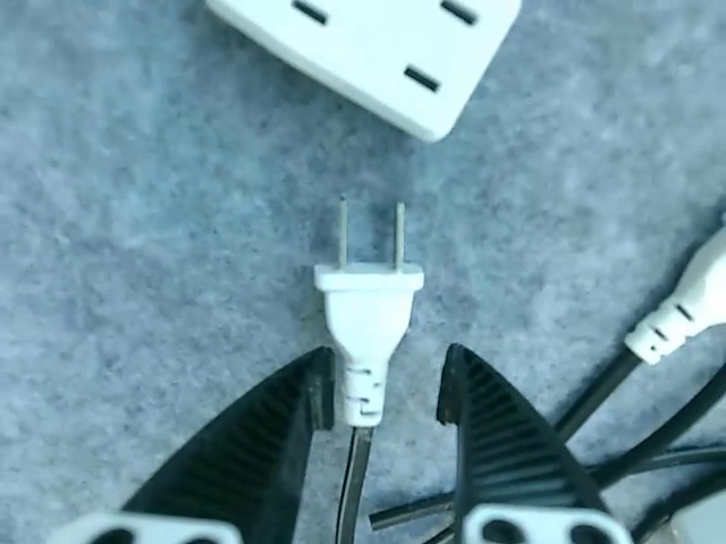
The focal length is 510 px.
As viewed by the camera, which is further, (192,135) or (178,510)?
(192,135)

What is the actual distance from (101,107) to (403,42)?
0.217 ft

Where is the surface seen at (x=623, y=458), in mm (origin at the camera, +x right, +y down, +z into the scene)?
(66, 49, 136)

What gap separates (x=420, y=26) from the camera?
0.279ft

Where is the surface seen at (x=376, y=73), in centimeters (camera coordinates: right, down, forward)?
(0.0, -3.4, 8.8)

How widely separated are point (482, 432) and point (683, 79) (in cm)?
8.3

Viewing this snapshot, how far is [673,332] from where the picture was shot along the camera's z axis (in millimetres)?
118

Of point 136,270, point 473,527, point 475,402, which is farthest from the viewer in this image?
point 136,270

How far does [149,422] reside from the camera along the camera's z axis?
135 millimetres

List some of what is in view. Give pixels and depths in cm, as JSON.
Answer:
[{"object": "white outlet socket", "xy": [363, 40], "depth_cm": 8.6}, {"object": "white two-prong plug", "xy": [370, 302], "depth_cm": 10.5}]

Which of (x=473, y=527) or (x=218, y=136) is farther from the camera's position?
(x=218, y=136)

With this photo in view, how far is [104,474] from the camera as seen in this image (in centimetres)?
14.1

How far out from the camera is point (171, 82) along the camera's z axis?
0.106 meters

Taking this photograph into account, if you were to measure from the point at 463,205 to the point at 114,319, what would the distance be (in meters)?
0.088

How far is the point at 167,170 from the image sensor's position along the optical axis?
0.112 m

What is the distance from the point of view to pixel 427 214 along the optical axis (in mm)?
116

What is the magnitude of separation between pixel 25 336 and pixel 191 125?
6.8cm

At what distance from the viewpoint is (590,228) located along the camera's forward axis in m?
0.117
